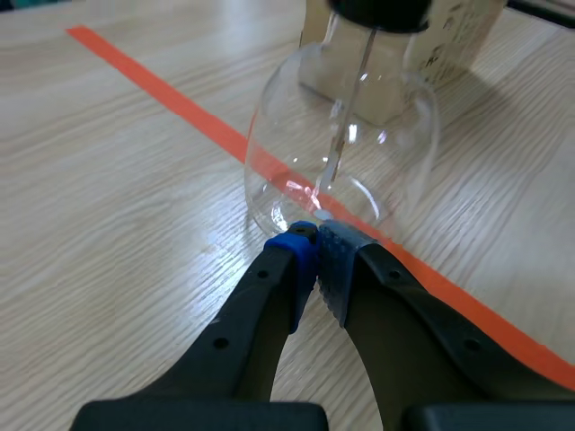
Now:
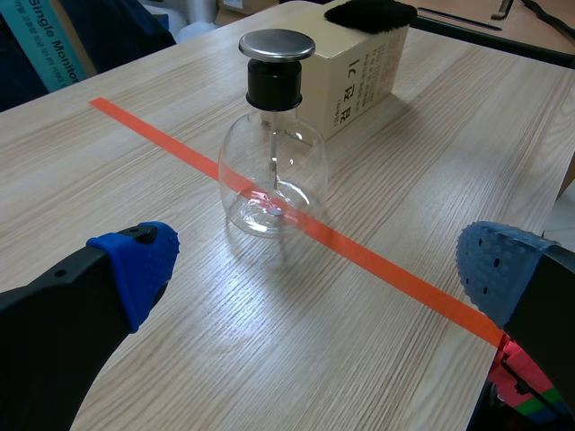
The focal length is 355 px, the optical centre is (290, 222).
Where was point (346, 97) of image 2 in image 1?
[430, 60]
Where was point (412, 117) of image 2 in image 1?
[502, 103]
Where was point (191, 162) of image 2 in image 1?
[200, 127]
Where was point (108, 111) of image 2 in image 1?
[90, 44]
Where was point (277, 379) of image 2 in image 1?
out of view
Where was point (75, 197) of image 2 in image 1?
[14, 156]
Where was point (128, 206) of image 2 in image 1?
[95, 179]
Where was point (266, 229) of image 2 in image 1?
hidden
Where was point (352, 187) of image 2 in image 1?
[434, 190]
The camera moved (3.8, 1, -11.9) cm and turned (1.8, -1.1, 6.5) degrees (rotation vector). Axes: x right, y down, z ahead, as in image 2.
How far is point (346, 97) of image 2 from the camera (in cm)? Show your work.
In image 1: (430, 60)
Lens distortion: small
With the camera's turn undone = (430, 60) rotated by (-1.8, 1.1, -6.5) degrees = (417, 57)
Parallax in x = 417 - 346 = 71 px
Pixels from centre = 417 - 290 = 127 px
Depth = (focal length * move right - pixels from centre * move ahead) / parallax = (355 * 3.8 - 127 * (-11.9)) / 71 = (1349 - (-1511.3)) / 71 = 2860.3 / 71 = 40.3 cm
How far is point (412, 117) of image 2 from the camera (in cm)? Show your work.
In image 1: (502, 103)
Lens distortion: small
With the camera's turn undone = (502, 103) rotated by (-1.8, 1.1, -6.5) degrees = (495, 90)
Parallax in x = 495 - 412 = 83 px
Pixels from centre = 495 - 290 = 205 px
Depth = (focal length * move right - pixels from centre * move ahead) / parallax = (355 * 3.8 - 205 * (-11.9)) / 83 = (1349 - (-2439.5)) / 83 = 3788.5 / 83 = 45.6 cm
